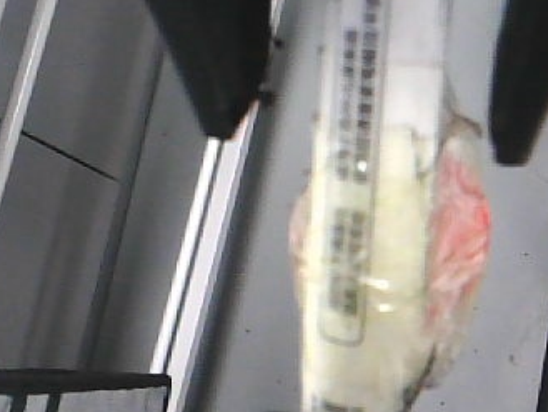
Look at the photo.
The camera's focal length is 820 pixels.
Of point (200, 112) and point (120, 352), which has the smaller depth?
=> Point (200, 112)
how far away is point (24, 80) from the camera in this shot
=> 444mm
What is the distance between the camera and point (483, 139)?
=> 115mm
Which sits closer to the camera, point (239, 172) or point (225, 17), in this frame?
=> Point (225, 17)
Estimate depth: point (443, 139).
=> 104mm
